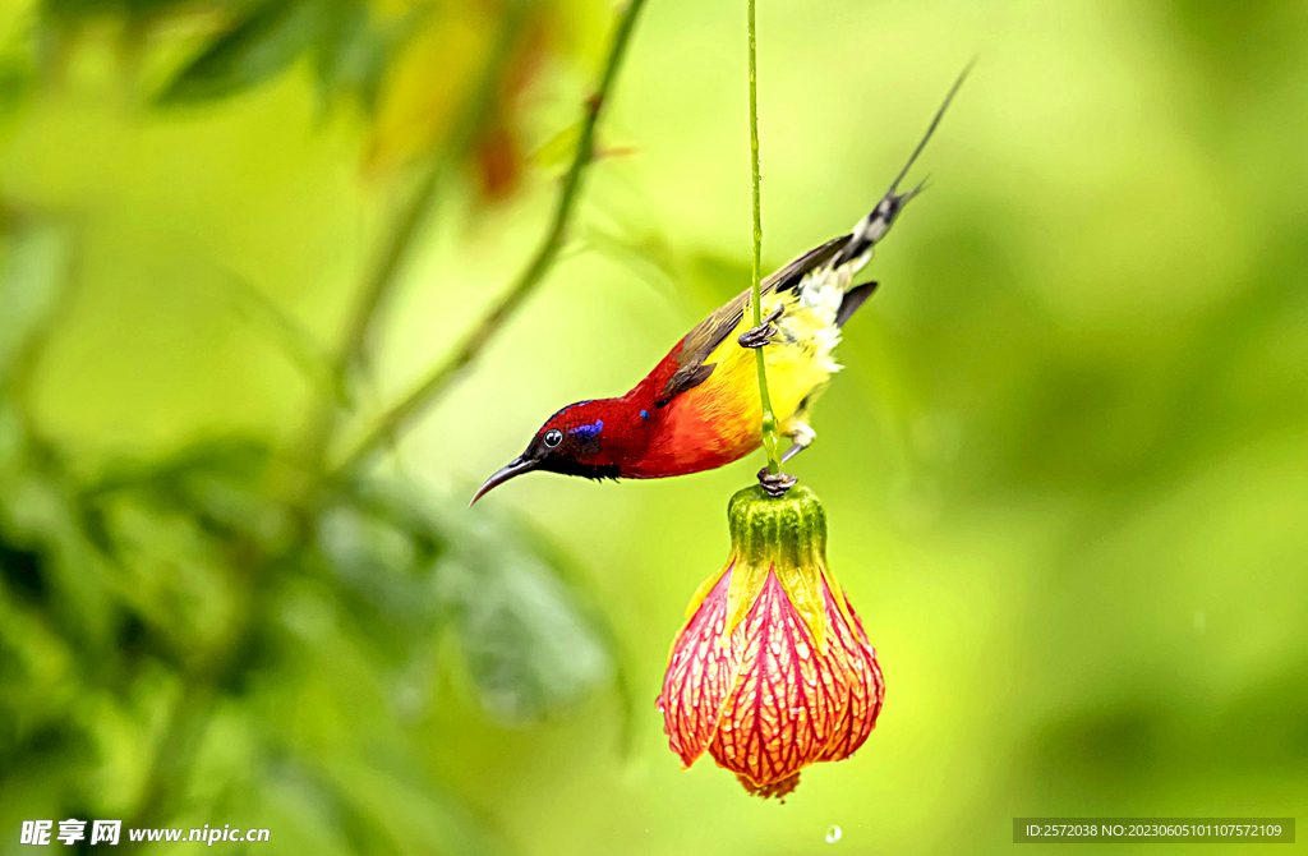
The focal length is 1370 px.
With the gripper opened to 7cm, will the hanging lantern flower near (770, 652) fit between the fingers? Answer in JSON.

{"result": true}

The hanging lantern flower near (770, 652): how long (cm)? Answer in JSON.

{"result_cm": 5.7}

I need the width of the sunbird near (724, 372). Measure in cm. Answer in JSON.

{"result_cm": 3.7}

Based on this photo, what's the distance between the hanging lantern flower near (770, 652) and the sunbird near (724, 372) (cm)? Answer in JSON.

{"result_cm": 6.1}

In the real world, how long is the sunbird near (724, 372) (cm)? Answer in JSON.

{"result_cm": 13.5}

